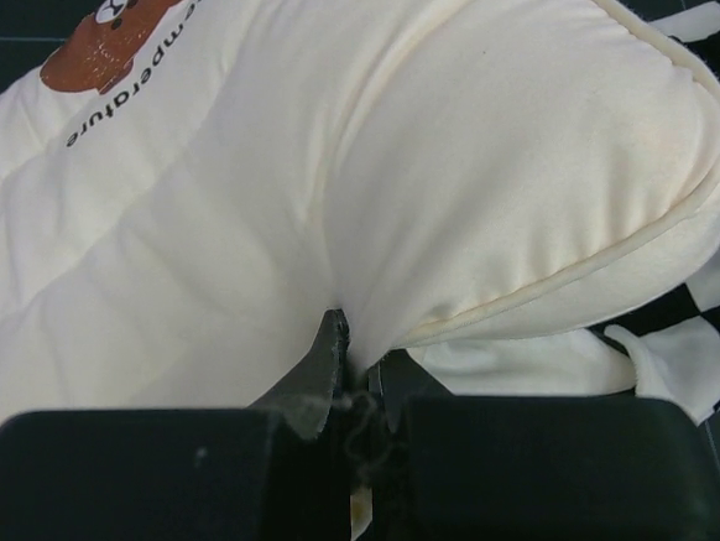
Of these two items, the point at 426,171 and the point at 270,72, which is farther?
the point at 270,72

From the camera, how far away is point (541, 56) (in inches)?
4.65

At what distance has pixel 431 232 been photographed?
11.8cm

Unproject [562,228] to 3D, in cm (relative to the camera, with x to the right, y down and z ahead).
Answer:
(4.5, -0.9, 10.6)

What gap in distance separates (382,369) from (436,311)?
0.068 feet

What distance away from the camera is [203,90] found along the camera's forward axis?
0.700 ft

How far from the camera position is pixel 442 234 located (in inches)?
4.56

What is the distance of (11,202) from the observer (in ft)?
0.859

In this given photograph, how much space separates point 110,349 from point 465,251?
7.03 inches

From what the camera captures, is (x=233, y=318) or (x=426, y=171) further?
(x=233, y=318)

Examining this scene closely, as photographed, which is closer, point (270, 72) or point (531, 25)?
point (531, 25)

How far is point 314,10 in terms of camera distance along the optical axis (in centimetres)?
17.1

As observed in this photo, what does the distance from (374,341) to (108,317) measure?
0.527 feet

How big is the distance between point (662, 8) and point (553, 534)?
60.6 cm

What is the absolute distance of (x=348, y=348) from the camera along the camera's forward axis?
113mm

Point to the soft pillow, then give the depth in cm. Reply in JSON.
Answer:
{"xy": [470, 156], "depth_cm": 11.7}

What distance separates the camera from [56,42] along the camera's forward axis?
385 millimetres

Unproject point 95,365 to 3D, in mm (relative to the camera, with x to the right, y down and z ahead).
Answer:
(-119, 43, 220)
